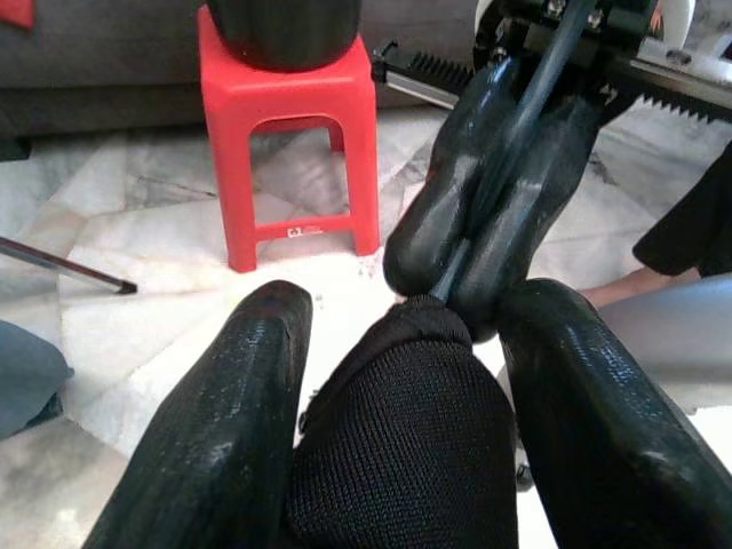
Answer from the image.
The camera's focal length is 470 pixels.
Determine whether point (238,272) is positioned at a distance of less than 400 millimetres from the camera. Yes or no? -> No.
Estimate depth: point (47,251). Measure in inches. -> About 35.7 inches.
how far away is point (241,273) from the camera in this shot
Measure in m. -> About 0.935 metres.
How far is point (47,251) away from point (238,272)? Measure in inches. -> About 14.8 inches.
